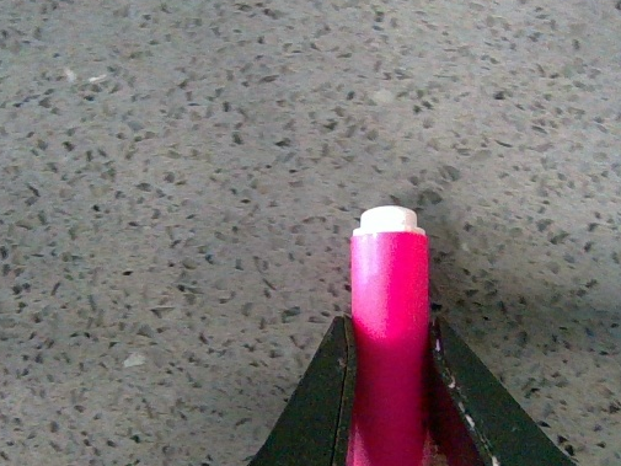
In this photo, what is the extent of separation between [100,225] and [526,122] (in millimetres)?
102

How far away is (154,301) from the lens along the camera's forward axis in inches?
4.34

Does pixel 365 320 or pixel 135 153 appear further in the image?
pixel 135 153

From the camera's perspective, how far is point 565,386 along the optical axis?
4.17 inches

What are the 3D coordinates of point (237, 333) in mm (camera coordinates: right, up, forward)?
(-16, -22, 109)

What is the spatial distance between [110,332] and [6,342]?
0.075 ft

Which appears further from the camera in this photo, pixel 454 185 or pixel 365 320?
pixel 454 185

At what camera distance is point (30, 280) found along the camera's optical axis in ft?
0.37

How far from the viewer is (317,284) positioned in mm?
110

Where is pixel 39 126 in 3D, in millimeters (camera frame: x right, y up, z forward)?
(-63, 25, 117)

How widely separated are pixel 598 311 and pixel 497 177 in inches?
1.49

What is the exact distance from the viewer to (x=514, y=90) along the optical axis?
0.12 metres

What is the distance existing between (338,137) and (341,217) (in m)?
0.02

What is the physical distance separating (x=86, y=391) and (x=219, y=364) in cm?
2.9

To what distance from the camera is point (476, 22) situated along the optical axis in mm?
117

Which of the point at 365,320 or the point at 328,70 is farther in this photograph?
the point at 328,70

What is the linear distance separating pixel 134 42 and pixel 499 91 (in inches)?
3.48

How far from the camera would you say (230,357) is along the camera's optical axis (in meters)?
0.11

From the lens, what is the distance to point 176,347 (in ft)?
0.36

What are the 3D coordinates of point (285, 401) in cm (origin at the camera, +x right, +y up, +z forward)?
(-0.5, -3.7, 10.7)

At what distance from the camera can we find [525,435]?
6.5 cm
